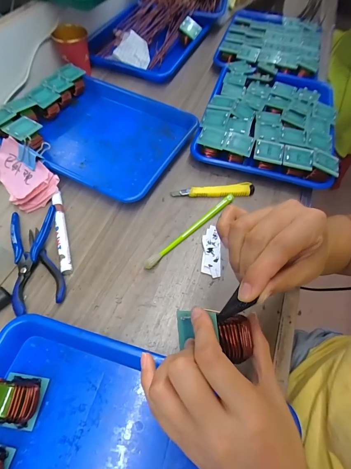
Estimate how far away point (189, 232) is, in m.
0.397
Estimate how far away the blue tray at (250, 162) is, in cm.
52.4
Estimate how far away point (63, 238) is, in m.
0.385
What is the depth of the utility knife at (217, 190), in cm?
44.8
